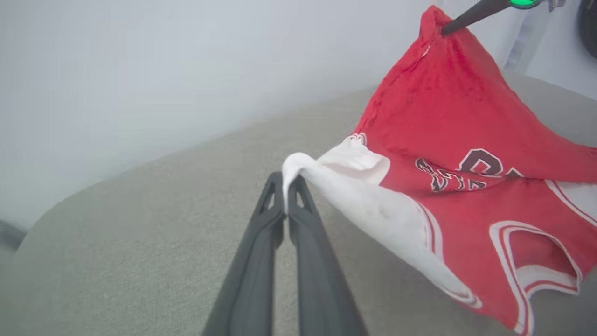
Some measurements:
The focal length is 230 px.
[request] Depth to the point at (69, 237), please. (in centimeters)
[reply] Around 33.3 cm.
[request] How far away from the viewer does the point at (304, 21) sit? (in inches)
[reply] It's roughly 22.6 in from the lens.
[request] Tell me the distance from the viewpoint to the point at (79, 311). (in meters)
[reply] About 0.246 m from the camera.
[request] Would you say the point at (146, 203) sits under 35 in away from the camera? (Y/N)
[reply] Y
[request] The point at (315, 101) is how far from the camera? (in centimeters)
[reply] The camera is 71.9 cm from the point at (315, 101).
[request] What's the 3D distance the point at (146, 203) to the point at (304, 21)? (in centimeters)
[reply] 53.5 cm or so.
